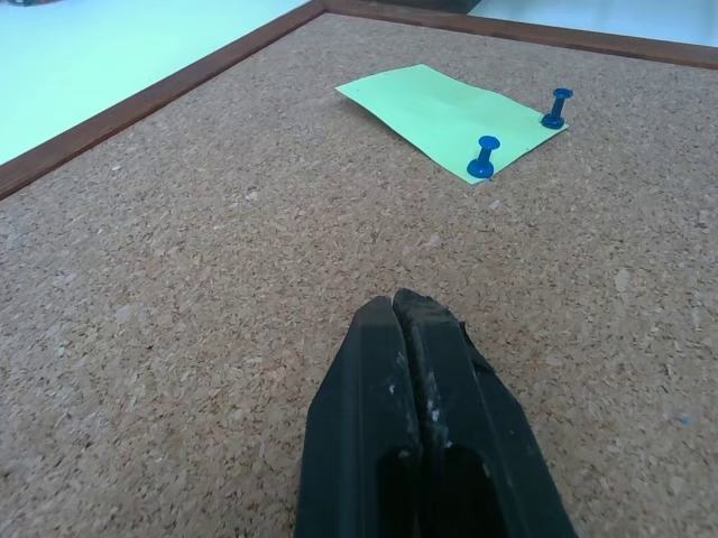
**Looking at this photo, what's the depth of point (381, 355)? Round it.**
The camera is 3 inches from point (381, 355).

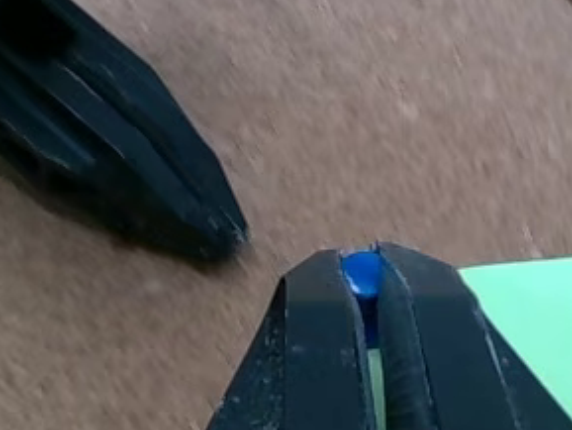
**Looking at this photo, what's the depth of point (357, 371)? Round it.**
The camera is 3 inches from point (357, 371).

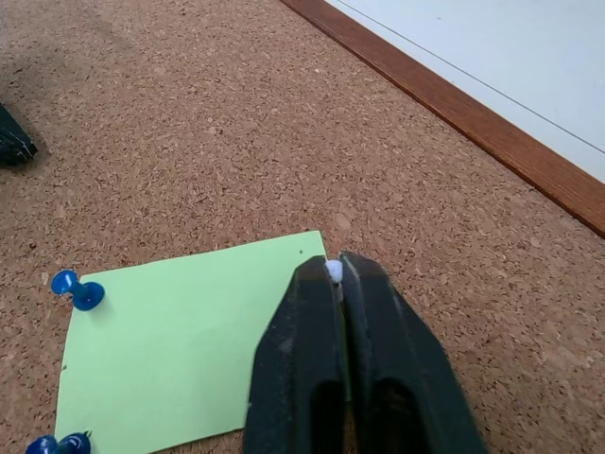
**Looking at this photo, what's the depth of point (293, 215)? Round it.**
The camera is 5 inches from point (293, 215).

